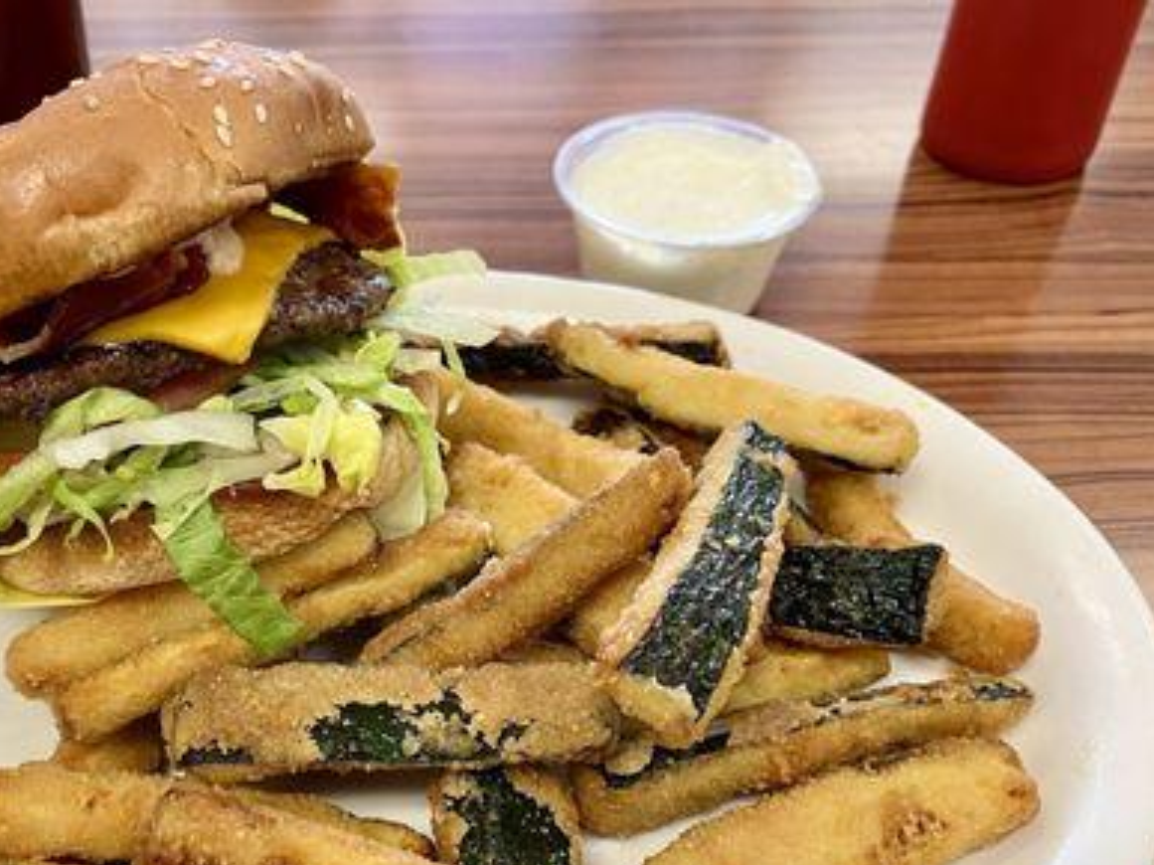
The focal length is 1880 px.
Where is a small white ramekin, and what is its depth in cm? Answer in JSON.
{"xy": [684, 255], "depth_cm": 48.0}
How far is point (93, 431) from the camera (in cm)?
38.5
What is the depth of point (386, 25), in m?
0.656
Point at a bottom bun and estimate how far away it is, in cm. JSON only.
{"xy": [240, 523], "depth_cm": 38.6}
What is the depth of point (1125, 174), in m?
0.576
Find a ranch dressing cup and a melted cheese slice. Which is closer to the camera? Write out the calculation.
Ranch dressing cup: at (684, 204), depth ~ 49.8 cm
Melted cheese slice: at (225, 296), depth ~ 38.9 cm
Comparison: 38.9 < 49.8
Answer: melted cheese slice
